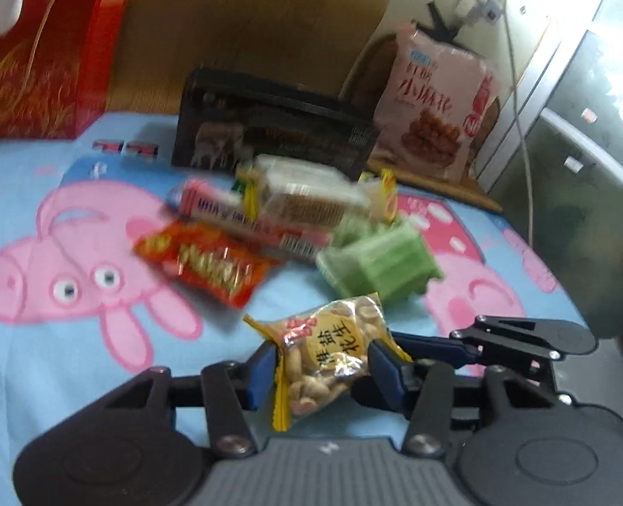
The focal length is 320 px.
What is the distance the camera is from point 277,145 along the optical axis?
0.30 m

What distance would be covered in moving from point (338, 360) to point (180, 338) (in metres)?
0.09

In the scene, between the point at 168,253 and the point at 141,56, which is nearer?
the point at 168,253

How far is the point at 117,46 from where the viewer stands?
305mm

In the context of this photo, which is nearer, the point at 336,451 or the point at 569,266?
the point at 336,451

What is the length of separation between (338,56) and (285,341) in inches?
17.62

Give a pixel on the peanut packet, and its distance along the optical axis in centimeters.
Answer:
[328,361], 14.3 centimeters

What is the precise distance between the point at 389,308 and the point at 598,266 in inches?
20.90

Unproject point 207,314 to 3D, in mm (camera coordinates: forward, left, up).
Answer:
(178, 61, -35)

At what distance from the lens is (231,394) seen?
7.9 cm

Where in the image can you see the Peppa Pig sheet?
[40, 365]

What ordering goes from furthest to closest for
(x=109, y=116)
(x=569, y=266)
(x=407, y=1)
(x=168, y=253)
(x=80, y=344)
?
(x=569, y=266) → (x=407, y=1) → (x=109, y=116) → (x=168, y=253) → (x=80, y=344)

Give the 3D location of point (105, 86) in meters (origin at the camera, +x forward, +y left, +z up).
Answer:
(0.307, 0.263, 0.214)

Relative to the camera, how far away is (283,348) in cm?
14.2

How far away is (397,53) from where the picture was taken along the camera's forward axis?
421 millimetres

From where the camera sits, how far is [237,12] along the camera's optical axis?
0.33 m

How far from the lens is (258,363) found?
0.355 ft

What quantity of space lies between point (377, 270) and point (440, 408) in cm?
15.1

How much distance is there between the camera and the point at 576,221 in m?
0.48
